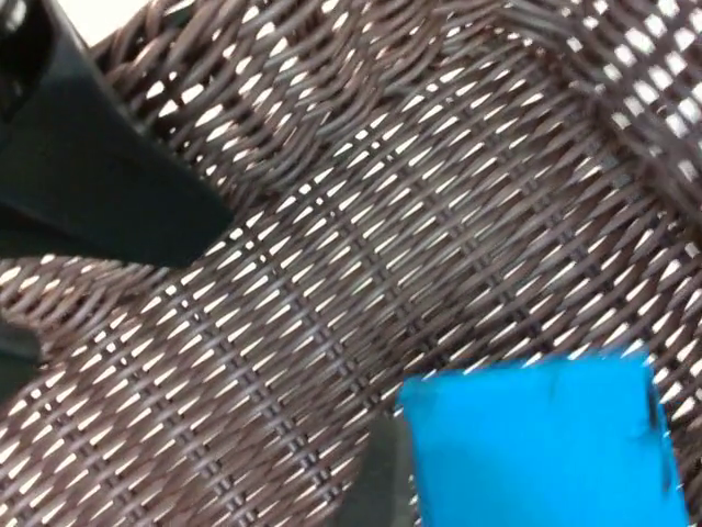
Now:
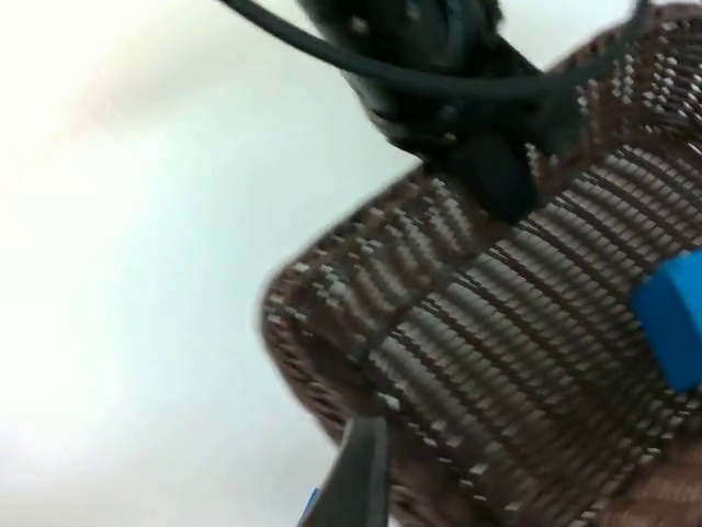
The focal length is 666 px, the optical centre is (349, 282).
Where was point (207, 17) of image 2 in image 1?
out of view
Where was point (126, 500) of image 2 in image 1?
out of view
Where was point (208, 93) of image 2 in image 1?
out of view
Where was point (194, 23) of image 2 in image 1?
out of view
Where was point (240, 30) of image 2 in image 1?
out of view
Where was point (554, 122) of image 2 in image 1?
moved
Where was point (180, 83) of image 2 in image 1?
out of view
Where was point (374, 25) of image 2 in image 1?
out of view
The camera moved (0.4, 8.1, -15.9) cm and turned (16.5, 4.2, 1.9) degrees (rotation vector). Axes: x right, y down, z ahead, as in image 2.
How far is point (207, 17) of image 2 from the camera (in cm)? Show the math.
In image 1: out of view, so can't triangulate
Estimated depth ≈ 56.5 cm
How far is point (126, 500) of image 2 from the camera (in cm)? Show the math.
In image 1: out of view, so can't triangulate
Estimated depth ≈ 39.2 cm
